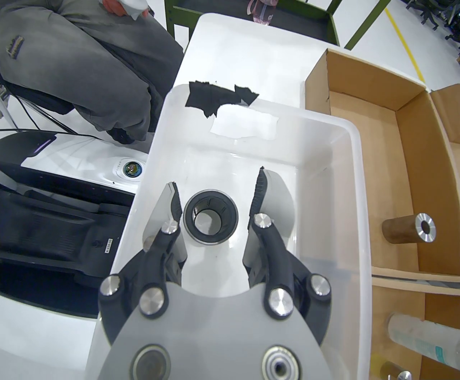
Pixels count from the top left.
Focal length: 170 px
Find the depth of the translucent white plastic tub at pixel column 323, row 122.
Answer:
17.5 cm.
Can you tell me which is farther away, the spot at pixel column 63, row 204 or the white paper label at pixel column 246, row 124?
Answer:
It would be the spot at pixel column 63, row 204.
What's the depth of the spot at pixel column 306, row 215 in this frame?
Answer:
Looks like 22.6 cm.
